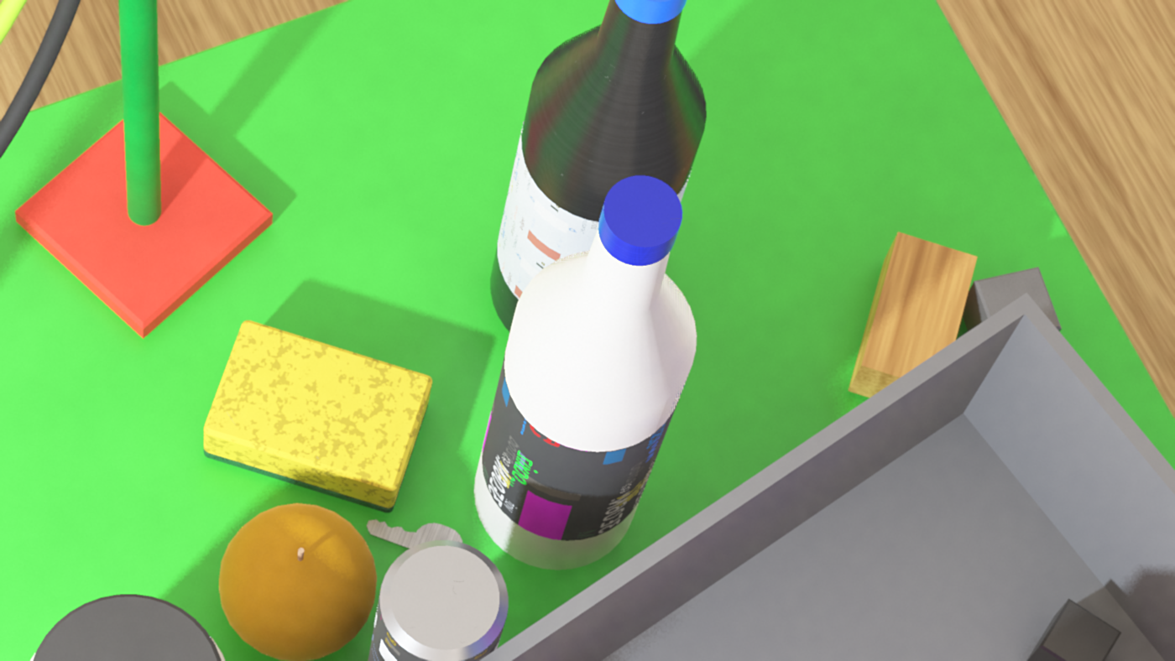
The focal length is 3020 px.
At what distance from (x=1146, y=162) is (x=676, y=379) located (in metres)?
1.262

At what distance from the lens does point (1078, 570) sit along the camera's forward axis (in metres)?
1.420

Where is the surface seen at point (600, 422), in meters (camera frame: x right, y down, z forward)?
(0.005, 0.037, 1.229)

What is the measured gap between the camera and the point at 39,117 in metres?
1.456

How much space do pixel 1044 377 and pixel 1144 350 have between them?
3.335 ft

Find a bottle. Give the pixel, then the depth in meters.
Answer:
(587, 387), 1.214 meters

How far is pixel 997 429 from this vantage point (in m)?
1.424

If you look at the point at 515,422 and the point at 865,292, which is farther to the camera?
the point at 865,292

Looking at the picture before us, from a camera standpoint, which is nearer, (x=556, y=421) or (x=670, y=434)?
(x=556, y=421)

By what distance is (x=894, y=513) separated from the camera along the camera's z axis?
142.0 cm

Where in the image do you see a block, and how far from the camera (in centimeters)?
(911, 311), 143.2 centimeters

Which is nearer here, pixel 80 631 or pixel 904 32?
pixel 80 631

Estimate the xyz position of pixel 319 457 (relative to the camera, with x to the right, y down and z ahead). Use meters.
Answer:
(-0.121, 0.058, 1.368)

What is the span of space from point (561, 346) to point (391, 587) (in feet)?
0.408

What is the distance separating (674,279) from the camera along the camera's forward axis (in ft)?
4.795

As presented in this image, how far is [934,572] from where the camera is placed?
141.1cm

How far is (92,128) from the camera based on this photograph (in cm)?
145.7

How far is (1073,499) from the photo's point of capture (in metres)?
1.397

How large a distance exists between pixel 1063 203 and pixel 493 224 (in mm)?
1021
